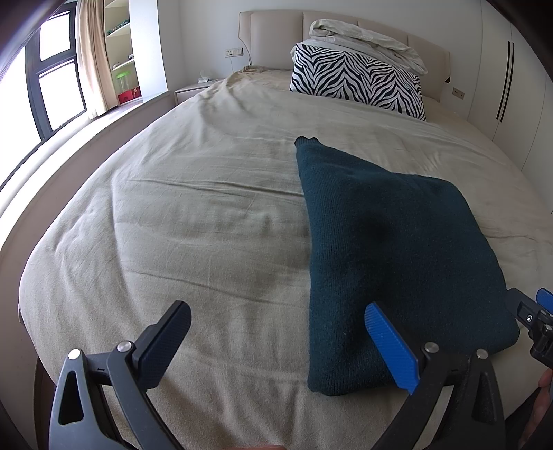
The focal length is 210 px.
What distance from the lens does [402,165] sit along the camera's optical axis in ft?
1.04

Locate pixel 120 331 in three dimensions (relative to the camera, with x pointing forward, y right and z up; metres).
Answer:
(0.131, -0.135, -0.079)

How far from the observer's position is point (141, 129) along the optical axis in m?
1.12

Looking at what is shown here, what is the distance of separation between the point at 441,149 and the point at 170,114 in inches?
31.18

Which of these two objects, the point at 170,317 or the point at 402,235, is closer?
the point at 170,317

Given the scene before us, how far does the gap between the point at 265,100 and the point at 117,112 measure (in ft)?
4.69

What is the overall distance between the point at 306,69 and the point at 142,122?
1182 millimetres

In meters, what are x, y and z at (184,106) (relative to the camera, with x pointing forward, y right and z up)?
(0.569, -0.320, 0.455)

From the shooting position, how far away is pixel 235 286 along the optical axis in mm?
166

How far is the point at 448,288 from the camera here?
5.25 inches

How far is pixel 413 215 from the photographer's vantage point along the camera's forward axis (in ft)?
0.58

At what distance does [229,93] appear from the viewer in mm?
620

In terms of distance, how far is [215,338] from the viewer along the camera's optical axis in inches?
5.44

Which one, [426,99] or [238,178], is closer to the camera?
[238,178]

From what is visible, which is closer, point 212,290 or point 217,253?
point 212,290

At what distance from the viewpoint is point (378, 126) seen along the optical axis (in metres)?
0.44

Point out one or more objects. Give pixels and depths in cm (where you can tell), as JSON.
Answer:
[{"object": "window", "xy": [52, 87]}, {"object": "dark teal knitted garment", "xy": [391, 249], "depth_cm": 15.4}, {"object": "bundled pale duvet", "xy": [366, 38]}, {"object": "zebra-striped pillow", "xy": [359, 80], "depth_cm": 60.8}, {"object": "beige bed sheet", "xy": [194, 215], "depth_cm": 21.8}, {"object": "padded headboard", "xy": [273, 38]}]

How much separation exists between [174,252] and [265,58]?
5.941ft
